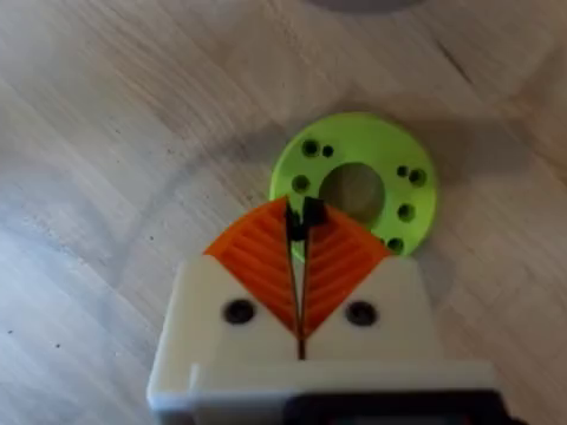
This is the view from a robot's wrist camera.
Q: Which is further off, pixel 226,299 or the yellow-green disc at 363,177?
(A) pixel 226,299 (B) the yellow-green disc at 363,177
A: (B)
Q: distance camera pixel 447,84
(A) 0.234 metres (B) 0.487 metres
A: (A)
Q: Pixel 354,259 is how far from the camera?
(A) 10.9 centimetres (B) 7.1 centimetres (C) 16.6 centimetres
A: (C)
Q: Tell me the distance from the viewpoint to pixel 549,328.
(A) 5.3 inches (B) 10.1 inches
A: (B)
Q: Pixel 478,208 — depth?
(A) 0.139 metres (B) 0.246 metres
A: (B)
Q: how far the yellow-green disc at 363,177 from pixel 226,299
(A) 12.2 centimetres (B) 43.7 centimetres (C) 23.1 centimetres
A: (A)
